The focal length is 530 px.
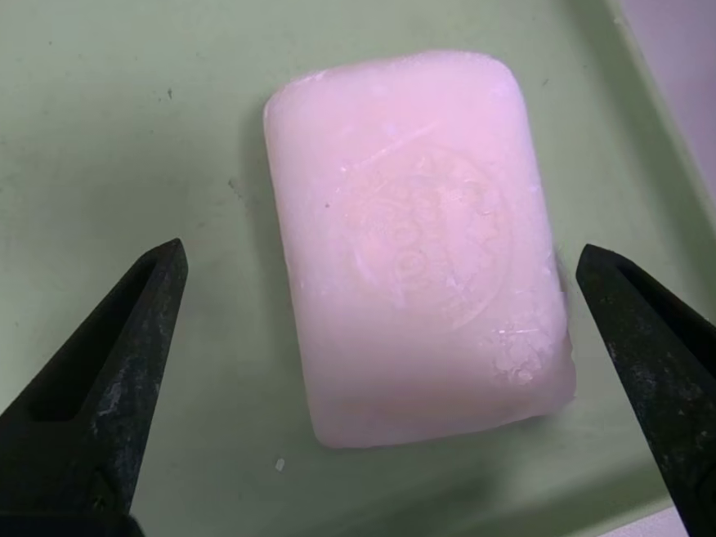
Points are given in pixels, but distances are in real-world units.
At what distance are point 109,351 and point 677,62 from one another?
0.16 m

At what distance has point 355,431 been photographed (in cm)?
11.4

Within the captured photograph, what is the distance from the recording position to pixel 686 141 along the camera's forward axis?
148mm

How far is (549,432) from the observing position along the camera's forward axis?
0.14 metres

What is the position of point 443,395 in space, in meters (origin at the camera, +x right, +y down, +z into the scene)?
(0.018, 0.027, 0.114)

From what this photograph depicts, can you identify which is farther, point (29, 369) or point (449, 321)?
point (29, 369)

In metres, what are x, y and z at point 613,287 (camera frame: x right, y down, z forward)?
(0.052, 0.004, 0.109)

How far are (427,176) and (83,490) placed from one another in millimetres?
87

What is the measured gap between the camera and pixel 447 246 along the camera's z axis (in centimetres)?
11.5

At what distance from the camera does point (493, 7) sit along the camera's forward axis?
0.15 m

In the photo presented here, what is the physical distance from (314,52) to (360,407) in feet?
0.32

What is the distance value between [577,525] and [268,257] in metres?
0.11

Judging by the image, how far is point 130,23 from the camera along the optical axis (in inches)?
5.86

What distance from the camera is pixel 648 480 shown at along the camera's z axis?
0.14 metres

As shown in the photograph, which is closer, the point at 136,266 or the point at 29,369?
the point at 136,266

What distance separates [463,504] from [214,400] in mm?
71

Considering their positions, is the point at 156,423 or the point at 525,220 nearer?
the point at 525,220

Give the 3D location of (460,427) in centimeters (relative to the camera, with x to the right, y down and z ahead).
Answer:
(2.2, 3.5, 11.4)

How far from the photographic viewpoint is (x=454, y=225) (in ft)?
0.38

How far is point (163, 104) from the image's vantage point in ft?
0.48

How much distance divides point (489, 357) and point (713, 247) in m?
0.07
